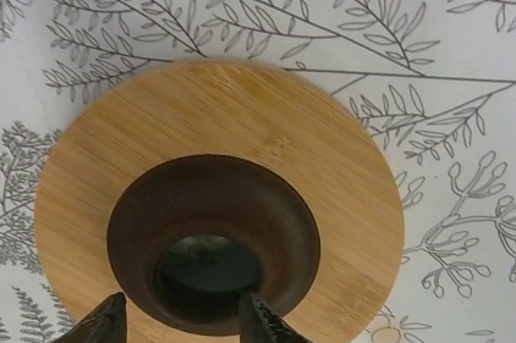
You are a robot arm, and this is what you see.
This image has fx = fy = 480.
With respect to the fingers, the round wooden collar is located on the right.
Depth-wise, along the approach, the round wooden collar lies in front of the fingers by 1.3 in.
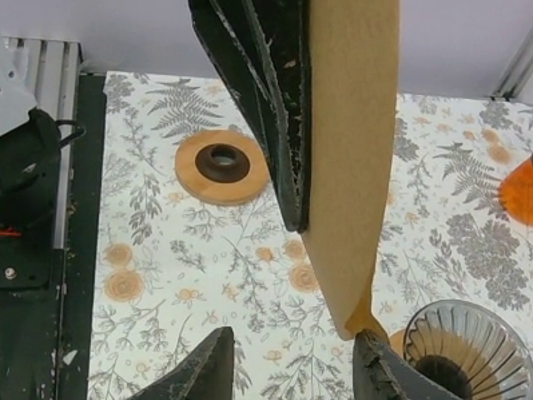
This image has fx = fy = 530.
With respect to the fingers, the thin brown paper coffee filter located at (x=353, y=30) is located on the right.
Depth-wise, along the approach, the thin brown paper coffee filter located at (x=353, y=30) lies in front of the fingers by 1.1 in.
